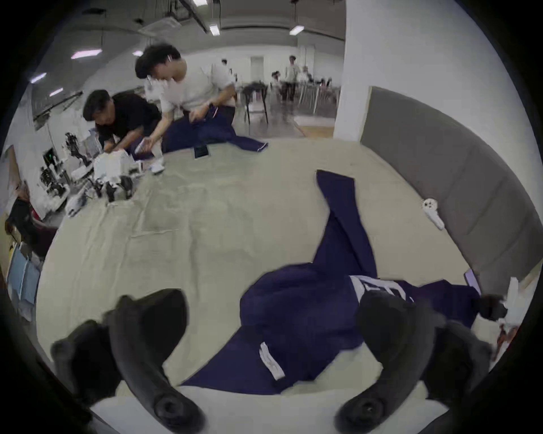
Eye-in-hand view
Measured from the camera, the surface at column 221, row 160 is 60.4 centimetres away.
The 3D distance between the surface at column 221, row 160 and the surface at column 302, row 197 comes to 37.1 centimetres.
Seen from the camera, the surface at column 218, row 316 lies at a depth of 24.7 centimetres.
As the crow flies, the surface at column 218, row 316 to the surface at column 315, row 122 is 313.1 centimetres.
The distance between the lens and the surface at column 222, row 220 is 39.5 centimetres.
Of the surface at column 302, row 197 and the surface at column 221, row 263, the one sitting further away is the surface at column 302, row 197.
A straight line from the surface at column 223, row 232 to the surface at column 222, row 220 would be 3.9 centimetres long.
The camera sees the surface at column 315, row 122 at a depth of 254.8 centimetres.
